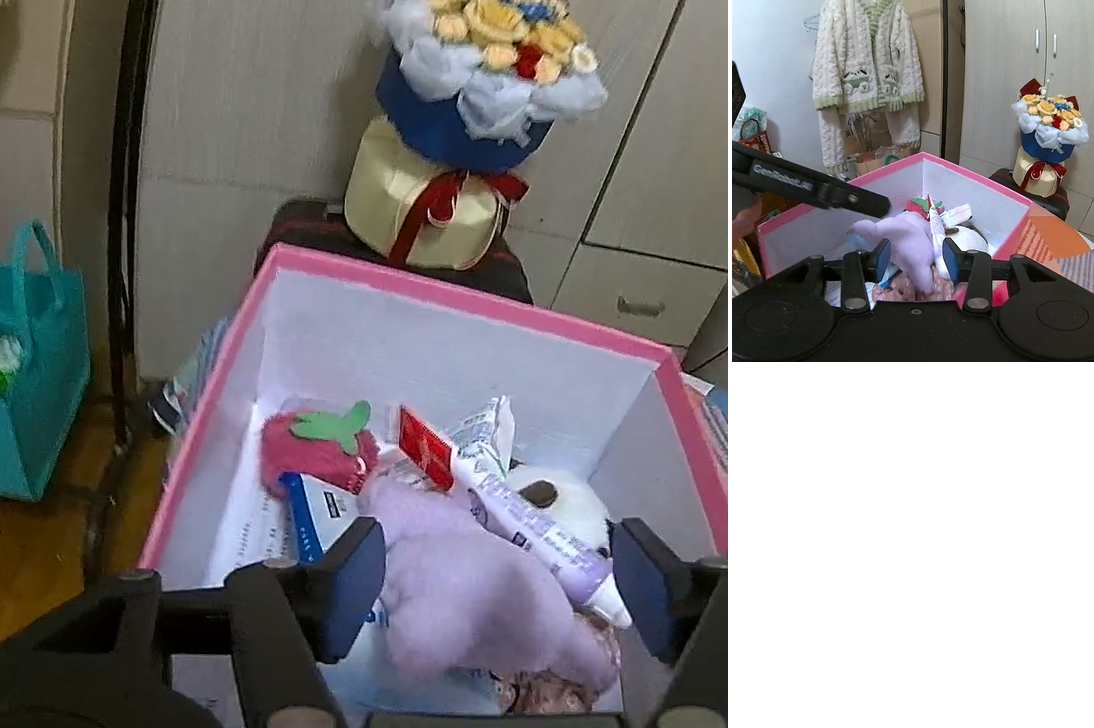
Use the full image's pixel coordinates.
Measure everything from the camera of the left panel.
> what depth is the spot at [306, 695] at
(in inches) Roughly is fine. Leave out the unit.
3
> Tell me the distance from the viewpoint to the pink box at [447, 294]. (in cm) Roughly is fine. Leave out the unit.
30
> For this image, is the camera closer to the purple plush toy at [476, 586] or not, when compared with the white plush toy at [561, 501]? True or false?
True.
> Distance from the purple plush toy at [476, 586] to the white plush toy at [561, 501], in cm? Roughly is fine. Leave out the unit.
9
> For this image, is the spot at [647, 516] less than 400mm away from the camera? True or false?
True.
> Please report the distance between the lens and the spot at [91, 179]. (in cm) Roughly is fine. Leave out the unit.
107
